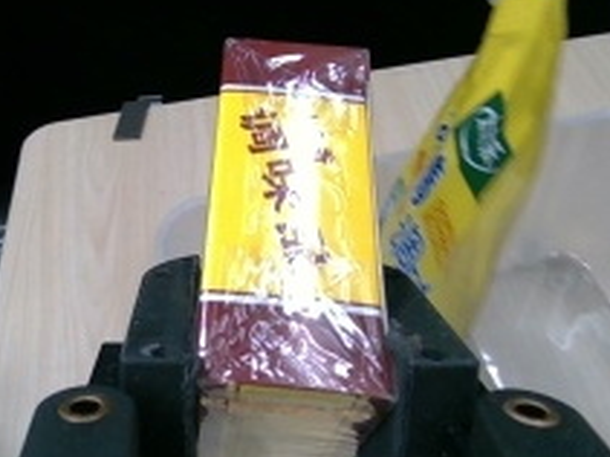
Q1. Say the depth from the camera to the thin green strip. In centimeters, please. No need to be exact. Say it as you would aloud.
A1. not found

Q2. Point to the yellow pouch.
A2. (x=475, y=157)

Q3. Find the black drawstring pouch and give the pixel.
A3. can't see any black drawstring pouch

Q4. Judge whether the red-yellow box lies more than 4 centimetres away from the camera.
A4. yes

